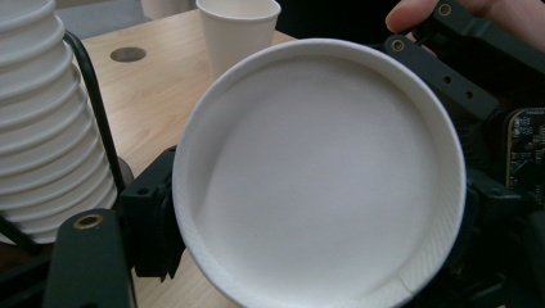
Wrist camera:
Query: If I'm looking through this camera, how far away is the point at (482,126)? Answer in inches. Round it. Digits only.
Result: 4
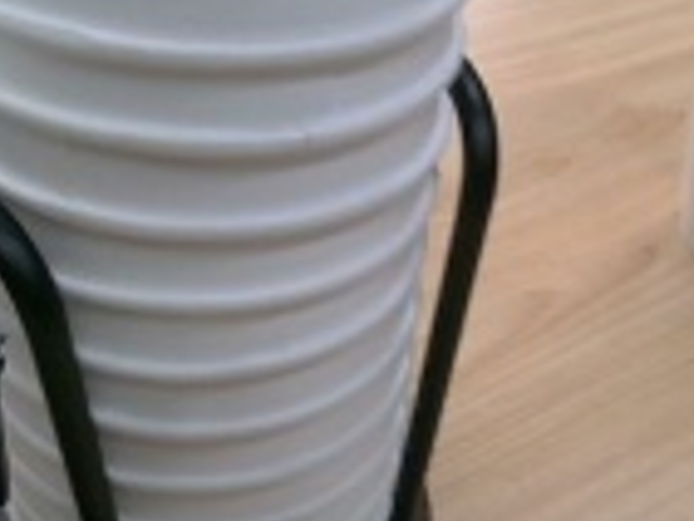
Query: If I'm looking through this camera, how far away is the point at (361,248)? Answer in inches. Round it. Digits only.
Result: 7
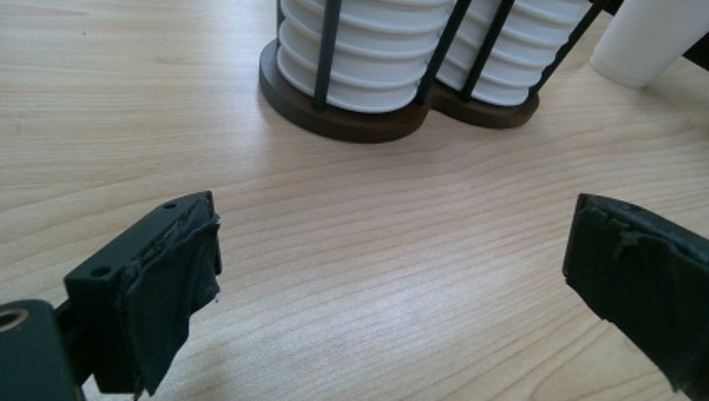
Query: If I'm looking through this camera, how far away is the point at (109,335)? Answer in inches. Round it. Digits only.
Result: 2
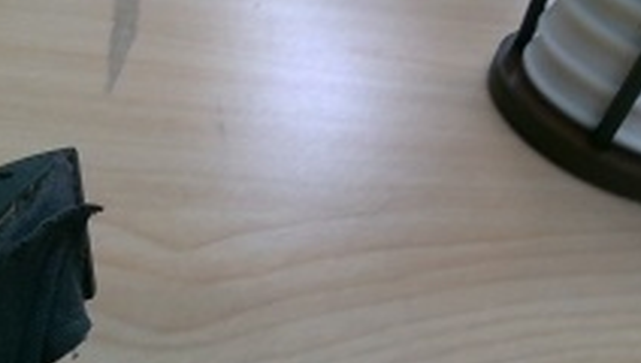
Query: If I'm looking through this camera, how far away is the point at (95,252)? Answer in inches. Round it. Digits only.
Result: 6
